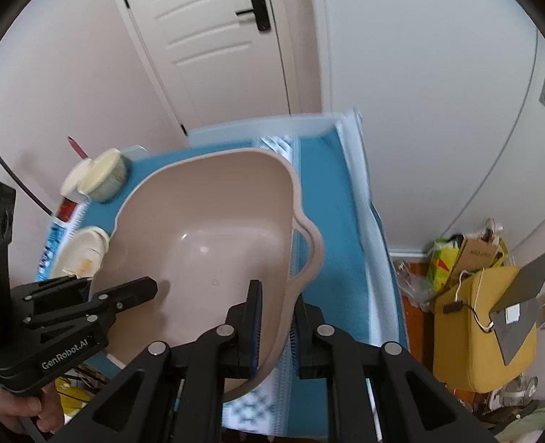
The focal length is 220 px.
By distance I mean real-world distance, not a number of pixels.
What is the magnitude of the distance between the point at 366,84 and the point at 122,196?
1.745 ft

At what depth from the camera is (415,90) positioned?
0.329m

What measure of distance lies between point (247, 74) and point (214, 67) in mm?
204

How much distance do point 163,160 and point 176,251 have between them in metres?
0.268

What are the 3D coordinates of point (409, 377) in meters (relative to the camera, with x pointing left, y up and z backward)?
(-0.044, -0.049, -0.047)

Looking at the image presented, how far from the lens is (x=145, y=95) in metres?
1.044

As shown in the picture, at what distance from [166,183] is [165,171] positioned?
0.011 m

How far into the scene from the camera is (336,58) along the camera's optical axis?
326 millimetres

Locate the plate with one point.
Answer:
[81,253]

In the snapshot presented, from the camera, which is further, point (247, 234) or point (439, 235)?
point (439, 235)

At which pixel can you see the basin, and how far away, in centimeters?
(207, 238), 19.1 centimeters

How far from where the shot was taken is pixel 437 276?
695 millimetres

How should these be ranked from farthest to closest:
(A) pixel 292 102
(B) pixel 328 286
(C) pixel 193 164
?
(A) pixel 292 102
(B) pixel 328 286
(C) pixel 193 164

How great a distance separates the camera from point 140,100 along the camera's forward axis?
3.355 ft

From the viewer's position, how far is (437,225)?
686 millimetres

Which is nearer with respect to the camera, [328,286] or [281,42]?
[328,286]

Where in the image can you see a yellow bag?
(444, 262)

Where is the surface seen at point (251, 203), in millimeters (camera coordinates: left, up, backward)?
(17, 15, -177)

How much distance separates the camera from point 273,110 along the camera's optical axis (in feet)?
4.112

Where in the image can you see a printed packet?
[65, 216]

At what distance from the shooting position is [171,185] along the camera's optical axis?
0.565 feet
